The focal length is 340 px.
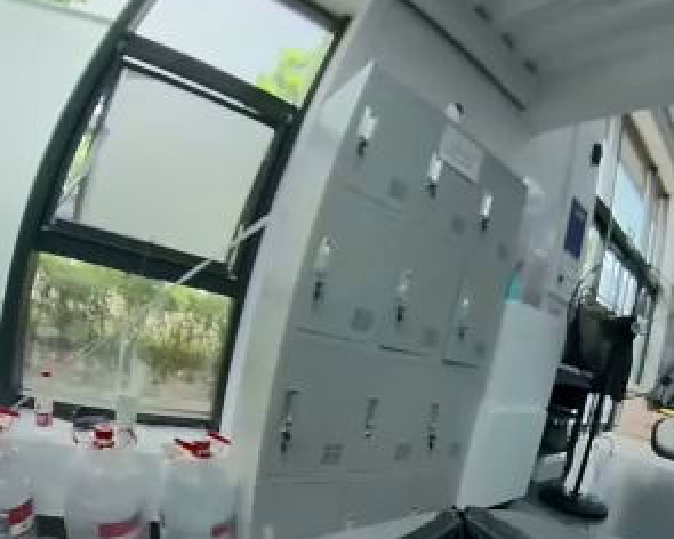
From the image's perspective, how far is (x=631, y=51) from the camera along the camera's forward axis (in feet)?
4.669

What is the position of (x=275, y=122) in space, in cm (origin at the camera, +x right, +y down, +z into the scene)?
(-31.6, -71.1, 173.0)

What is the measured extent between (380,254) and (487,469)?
1060mm

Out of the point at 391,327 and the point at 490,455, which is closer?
the point at 391,327

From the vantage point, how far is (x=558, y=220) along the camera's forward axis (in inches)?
89.58

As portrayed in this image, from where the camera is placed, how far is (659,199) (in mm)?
4393

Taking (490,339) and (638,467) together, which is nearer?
(490,339)

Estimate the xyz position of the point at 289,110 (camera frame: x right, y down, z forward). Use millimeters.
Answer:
(-256, -776, 1739)

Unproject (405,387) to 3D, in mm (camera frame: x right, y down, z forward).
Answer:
(230, 415, 1158)

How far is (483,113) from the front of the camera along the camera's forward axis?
1942 millimetres

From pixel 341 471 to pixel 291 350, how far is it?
45.2 centimetres

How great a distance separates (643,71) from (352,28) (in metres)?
1.577

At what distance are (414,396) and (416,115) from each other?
3.318 ft

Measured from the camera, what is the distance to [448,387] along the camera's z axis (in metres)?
1.246

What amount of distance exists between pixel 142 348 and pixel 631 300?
17.800ft

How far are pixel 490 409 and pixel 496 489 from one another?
0.444 metres

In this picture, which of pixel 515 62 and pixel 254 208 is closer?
pixel 254 208

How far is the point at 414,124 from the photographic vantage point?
1.189 meters

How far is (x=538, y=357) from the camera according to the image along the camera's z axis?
1439 mm

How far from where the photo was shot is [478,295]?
4.316 ft

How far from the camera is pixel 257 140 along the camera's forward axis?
1.739 meters

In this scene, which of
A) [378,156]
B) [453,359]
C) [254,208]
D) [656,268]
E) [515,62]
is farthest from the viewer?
[656,268]

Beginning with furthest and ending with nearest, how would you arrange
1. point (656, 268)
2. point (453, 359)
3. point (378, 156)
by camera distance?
point (656, 268) → point (453, 359) → point (378, 156)
